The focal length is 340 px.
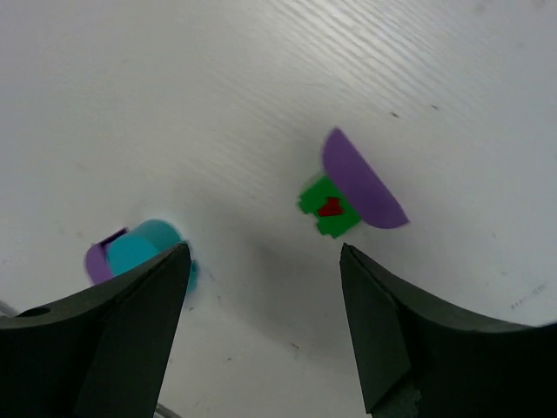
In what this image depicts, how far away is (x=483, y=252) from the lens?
20.9cm

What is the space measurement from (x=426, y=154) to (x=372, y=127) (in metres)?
0.035

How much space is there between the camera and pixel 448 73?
182 millimetres

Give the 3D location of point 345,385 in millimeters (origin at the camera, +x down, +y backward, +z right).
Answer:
(130, -257, 50)

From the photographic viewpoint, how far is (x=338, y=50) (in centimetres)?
18.7

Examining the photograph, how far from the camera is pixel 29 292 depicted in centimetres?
28.2

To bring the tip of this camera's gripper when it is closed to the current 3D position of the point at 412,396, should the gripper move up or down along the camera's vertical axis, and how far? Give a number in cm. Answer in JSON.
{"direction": "down", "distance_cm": 2.3}

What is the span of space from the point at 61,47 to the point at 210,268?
0.563ft

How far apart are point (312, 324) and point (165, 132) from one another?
16.5 centimetres

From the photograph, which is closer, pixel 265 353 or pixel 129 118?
pixel 129 118

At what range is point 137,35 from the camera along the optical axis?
0.663 feet

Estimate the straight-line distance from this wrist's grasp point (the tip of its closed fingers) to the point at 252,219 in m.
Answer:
0.079

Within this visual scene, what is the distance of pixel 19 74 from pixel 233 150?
0.152 metres

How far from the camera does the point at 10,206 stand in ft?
0.843

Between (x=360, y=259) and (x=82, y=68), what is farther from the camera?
(x=82, y=68)

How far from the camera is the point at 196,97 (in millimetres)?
208

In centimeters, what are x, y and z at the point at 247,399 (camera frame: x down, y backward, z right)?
(15.2, -27.8, -2.6)

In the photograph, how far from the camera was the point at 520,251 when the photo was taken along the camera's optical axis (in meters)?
0.205

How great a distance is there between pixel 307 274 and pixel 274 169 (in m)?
0.075

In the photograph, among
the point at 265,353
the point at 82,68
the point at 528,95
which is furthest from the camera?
the point at 265,353

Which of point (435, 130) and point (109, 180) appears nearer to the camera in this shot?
point (435, 130)

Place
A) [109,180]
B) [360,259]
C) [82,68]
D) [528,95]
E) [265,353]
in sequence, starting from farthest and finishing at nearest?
[265,353]
[109,180]
[82,68]
[528,95]
[360,259]

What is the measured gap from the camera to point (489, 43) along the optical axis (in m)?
0.174

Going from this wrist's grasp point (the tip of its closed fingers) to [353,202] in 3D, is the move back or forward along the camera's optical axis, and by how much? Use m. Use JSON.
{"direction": "forward", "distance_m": 0.029}

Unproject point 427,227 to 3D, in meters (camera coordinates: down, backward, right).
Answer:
(0.008, -0.209, 0.092)

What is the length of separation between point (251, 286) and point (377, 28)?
7.02 inches

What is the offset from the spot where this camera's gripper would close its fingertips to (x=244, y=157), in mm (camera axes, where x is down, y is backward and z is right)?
(-52, -65, -15)
